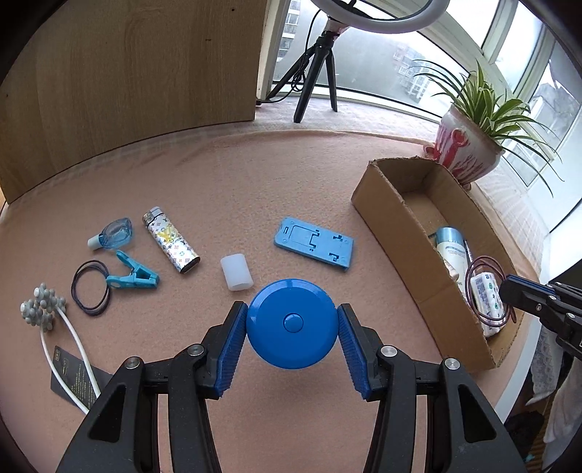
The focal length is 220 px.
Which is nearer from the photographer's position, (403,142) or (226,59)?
(226,59)

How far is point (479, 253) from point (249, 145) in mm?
366

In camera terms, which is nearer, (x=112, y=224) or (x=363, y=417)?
(x=363, y=417)

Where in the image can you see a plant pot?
(465, 145)

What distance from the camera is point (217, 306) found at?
16.7 centimetres

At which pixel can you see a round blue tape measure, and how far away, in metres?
(291,345), 0.103 metres

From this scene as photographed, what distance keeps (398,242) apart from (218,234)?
6.91 inches

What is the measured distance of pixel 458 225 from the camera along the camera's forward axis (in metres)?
0.264

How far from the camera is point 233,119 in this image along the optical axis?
1.036ft

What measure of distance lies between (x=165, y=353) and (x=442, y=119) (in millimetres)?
568

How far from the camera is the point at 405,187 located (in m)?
0.287

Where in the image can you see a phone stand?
(313,243)

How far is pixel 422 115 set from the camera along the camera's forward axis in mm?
606

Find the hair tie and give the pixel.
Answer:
(472, 276)

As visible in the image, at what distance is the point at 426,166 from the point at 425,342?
0.241m

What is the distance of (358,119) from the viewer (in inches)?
16.80

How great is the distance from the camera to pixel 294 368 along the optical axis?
0.101 metres

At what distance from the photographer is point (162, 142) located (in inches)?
10.44

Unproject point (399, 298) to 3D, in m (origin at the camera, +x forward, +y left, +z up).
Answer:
(0.203, -0.109, -0.053)

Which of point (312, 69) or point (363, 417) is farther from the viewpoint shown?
point (312, 69)

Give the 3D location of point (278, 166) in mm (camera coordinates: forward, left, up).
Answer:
(270, 17, 100)
